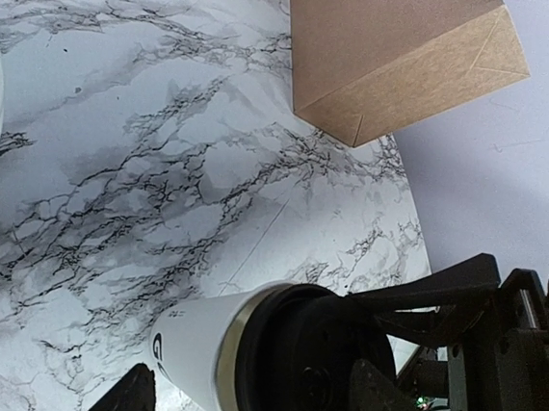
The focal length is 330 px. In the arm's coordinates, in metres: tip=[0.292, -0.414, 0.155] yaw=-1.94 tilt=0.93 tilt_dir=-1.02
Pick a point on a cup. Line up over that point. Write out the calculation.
Cup: pixel (265, 357)
Spot straight below the gripper: (119, 332)
Gap right in the picture ≈ 0.017 m
Gap up in the picture ≈ 0.003 m
Picture right, in the arm's axes = (cos(yaw), sin(yaw)) = (cos(-1.94), sin(-1.94)) = (-0.361, -0.933)
Picture up, in the arm's axes = (-sin(yaw), cos(yaw)) = (0.933, -0.361)
Move = gap right × picture right + gap up × picture up = 0.017 × (-0.361, -0.933) + 0.003 × (0.933, -0.361) = (-0.003, -0.017) m
Goal = tip + move = (0.292, -0.414) + (-0.003, -0.017) = (0.289, -0.431) m
Distance to move = √((-0.003)² + (-0.017)²) = 0.017 m
Lined up to begin with (within 0.02 m)? 0.017 < 0.02, so yes
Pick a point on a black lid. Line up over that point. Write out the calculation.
Black lid: pixel (305, 336)
Spot straight below the gripper: (119, 332)
Gap right in the picture ≈ 0.028 m
Gap up in the picture ≈ 0.011 m
Picture right, in the arm's axes = (cos(yaw), sin(yaw)) = (cos(-1.94), sin(-1.94)) = (-0.361, -0.933)
Picture up, in the arm's axes = (-sin(yaw), cos(yaw)) = (0.933, -0.361)
Move = gap right × picture right + gap up × picture up = 0.028 × (-0.361, -0.933) + 0.011 × (0.933, -0.361) = (0.000, -0.030) m
Goal = tip + move = (0.292, -0.414) + (0.000, -0.030) = (0.292, -0.444) m
Distance to move = √(0.000² + (-0.030)²) = 0.030 m
Lined up to begin with (within 0.02 m)? 0.030 ≥ 0.02, so no
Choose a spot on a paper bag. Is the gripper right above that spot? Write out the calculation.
Paper bag: pixel (393, 49)
Spot straight below the gripper: (119, 332)
Gap right in the picture ≈ 0.178 m
Gap up in the picture ≈ 0.241 m
Picture right, in the arm's axes = (cos(yaw), sin(yaw)) = (cos(-1.94), sin(-1.94)) = (-0.361, -0.933)
Picture up, in the arm's axes = (-sin(yaw), cos(yaw)) = (0.933, -0.361)
Move = gap right × picture right + gap up × picture up = 0.178 × (-0.361, -0.933) + 0.241 × (0.933, -0.361) = (0.161, -0.253) m
Goal = tip + move = (0.292, -0.414) + (0.161, -0.253) = (0.453, -0.667) m
Distance to move = √(0.161² + (-0.253)²) = 0.300 m
Lined up (within 0.02 m)? 0.300 ≥ 0.02, so no
